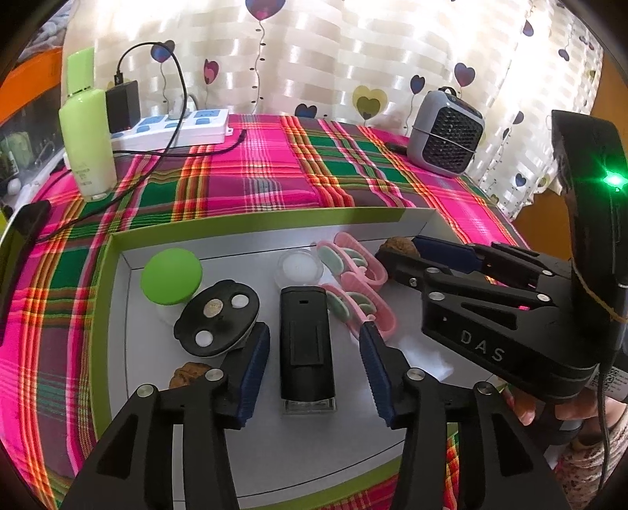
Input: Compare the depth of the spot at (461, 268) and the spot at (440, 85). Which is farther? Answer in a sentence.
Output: I think the spot at (440, 85).
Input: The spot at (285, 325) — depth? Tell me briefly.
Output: 0.114 meters or so.
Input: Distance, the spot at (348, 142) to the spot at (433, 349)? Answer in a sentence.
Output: I get 0.303 meters.
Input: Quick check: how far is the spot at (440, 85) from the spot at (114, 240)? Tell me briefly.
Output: Straight line: 0.613 meters.
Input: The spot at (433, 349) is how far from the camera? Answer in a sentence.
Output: I'd estimate 0.142 meters.
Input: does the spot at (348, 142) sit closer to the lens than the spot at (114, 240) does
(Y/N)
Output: N.
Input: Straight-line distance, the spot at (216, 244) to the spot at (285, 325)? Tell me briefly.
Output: Close to 0.067 meters.
